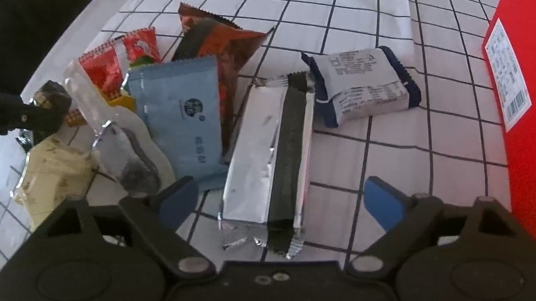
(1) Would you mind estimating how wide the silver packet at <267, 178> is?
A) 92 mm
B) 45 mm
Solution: B)
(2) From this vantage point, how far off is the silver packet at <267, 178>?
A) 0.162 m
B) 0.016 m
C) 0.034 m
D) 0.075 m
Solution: A)
